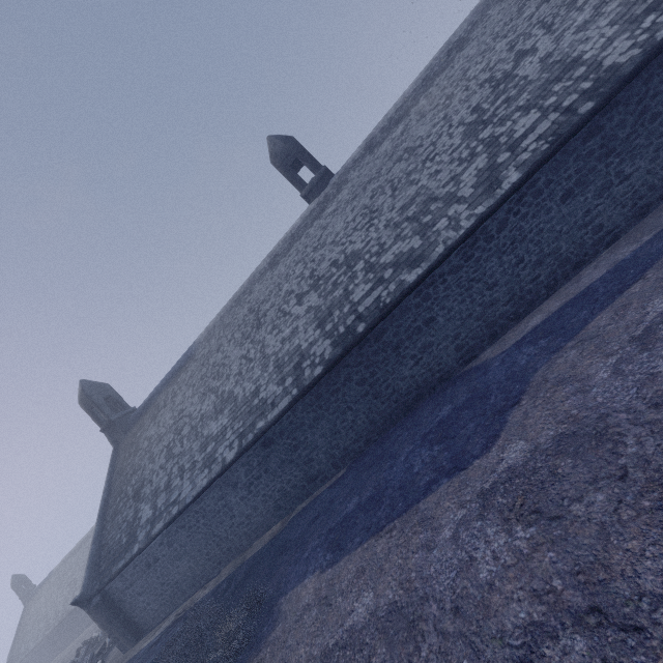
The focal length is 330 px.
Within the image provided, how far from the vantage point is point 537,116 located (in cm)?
912

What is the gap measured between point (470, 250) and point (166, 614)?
18.9 metres

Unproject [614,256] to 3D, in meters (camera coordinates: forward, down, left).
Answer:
(7.93, -1.80, -6.78)

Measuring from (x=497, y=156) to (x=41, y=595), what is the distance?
7486cm

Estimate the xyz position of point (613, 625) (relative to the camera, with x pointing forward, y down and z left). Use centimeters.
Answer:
(263, 233, -224)

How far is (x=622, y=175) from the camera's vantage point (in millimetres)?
8289

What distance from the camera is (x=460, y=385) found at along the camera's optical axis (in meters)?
9.03

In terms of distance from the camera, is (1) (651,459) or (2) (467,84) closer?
(1) (651,459)

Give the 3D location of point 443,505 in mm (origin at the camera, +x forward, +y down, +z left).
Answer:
(5504, 2881, -1866)

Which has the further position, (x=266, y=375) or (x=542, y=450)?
(x=266, y=375)

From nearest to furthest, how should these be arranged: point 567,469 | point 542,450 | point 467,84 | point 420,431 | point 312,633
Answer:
point 567,469, point 542,450, point 312,633, point 420,431, point 467,84

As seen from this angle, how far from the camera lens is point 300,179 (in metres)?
16.5

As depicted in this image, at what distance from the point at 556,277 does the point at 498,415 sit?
4.97m

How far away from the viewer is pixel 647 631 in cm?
246

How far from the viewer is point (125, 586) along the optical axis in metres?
14.6

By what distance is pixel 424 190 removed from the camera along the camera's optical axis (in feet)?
36.8

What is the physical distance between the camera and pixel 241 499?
12453 mm

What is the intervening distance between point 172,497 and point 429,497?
39.5 feet

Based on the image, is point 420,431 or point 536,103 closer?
point 420,431

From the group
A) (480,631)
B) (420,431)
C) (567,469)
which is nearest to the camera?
(480,631)

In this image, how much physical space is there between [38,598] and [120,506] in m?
54.6

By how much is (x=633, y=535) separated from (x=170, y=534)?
50.6 ft

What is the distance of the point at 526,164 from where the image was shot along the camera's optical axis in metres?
8.68
